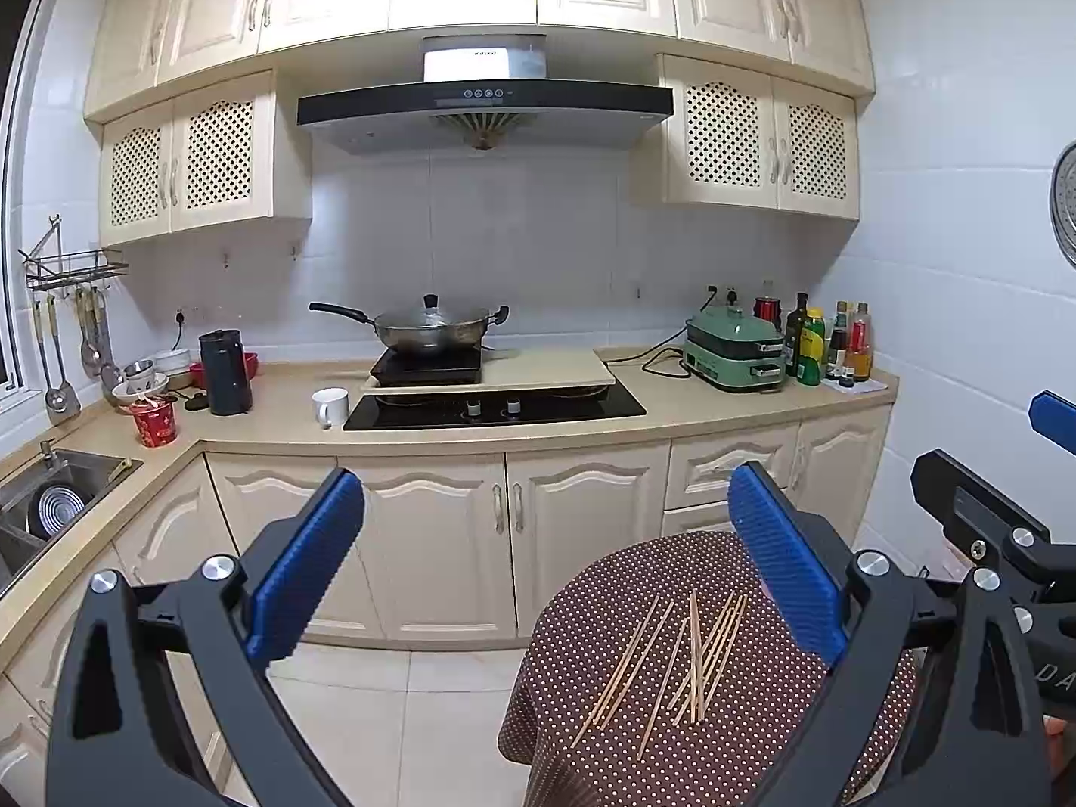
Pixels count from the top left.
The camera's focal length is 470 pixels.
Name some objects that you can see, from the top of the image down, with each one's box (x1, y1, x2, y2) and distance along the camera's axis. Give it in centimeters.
black range hood: [297, 79, 674, 154]; 108.1 cm
silver wok with lid: [309, 294, 510, 356]; 115.5 cm
green electric cooker: [682, 305, 786, 393]; 124.1 cm
green bottle: [797, 308, 826, 386]; 124.7 cm
black induction cooker: [371, 346, 482, 387]; 115.9 cm
black gas stove: [343, 380, 646, 430]; 111.1 cm
white mug: [312, 387, 349, 430]; 105.2 cm
red cup: [129, 401, 177, 448]; 83.9 cm

